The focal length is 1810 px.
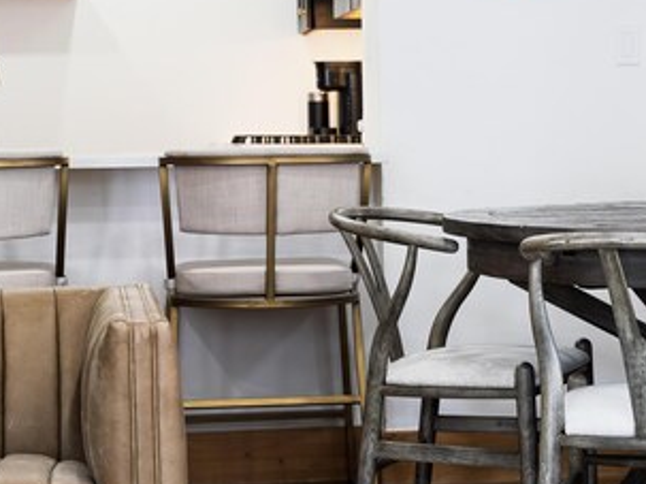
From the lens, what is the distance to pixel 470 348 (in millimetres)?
4162

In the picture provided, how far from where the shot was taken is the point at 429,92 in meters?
4.89

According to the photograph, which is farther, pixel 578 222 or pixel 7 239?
pixel 7 239

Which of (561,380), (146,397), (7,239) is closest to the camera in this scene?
(146,397)

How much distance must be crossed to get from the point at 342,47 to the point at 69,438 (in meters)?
3.86

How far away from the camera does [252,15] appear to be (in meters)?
7.08

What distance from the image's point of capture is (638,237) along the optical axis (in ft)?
10.5

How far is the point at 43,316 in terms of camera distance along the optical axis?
3405 millimetres

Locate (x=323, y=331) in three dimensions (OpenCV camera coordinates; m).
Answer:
(0.00, 0.25, 5.11)

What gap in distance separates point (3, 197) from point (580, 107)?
1.57 meters

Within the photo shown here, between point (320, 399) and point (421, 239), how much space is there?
0.87m

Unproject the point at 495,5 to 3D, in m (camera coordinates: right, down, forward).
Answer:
(0.47, -0.64, 4.89)

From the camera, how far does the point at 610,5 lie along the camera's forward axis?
16.1 feet

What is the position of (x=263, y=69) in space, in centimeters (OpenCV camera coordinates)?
(-23, -67, 709)

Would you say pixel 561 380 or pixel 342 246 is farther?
pixel 342 246

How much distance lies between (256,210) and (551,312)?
0.89 m

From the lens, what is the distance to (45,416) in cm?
336

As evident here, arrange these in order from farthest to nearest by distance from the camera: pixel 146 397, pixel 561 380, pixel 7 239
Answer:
pixel 7 239
pixel 561 380
pixel 146 397

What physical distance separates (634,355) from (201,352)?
205 centimetres

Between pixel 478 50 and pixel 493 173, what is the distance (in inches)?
13.4

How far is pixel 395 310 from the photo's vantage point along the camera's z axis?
13.6 ft

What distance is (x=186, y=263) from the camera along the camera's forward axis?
4885 mm
